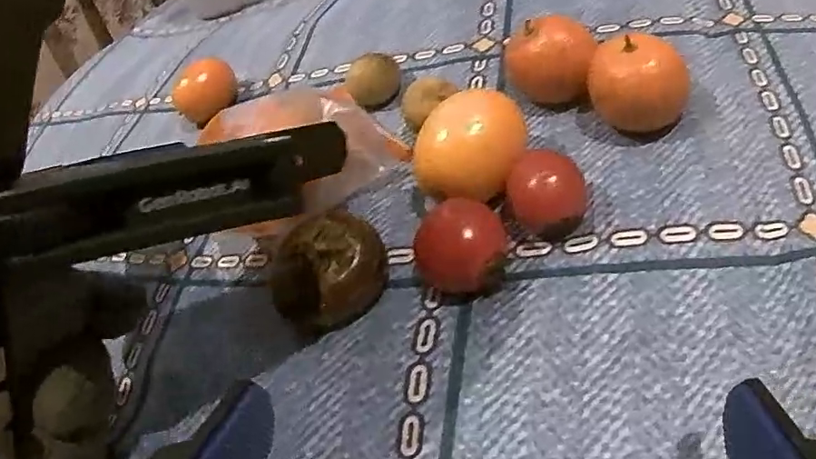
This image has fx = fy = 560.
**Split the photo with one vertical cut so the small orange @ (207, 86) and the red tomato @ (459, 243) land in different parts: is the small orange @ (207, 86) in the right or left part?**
left

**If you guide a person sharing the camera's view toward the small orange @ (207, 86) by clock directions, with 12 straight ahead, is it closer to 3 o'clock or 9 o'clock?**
9 o'clock

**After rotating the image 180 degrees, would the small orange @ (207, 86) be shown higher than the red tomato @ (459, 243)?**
no

